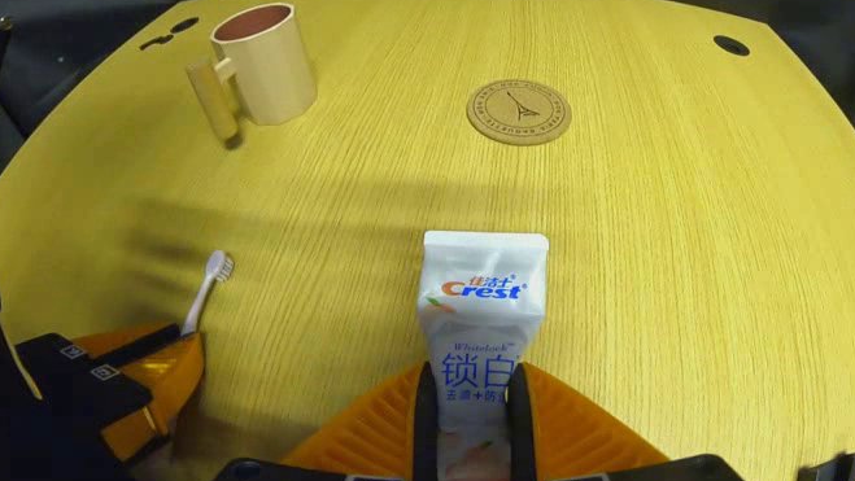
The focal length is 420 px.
Looking at the coaster at pixel (515,108), how wide is it?
=> Approximately 8.8 centimeters
Determine the distance from the coaster at pixel (515,108) to the toothpaste at pixel (481,305).
=> Approximately 25.6 centimeters
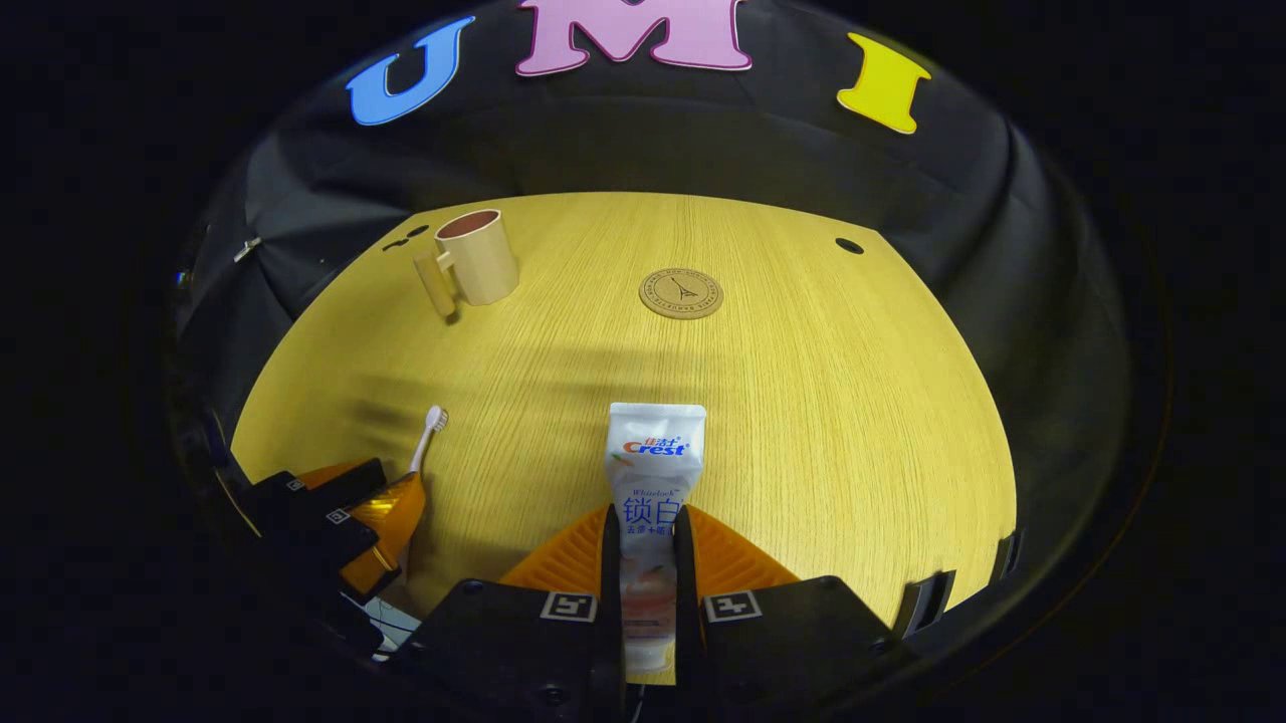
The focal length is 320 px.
Determine the distance from the coaster at pixel (680,292) to the cup at pixel (475,254).
=> Approximately 22.0 centimeters
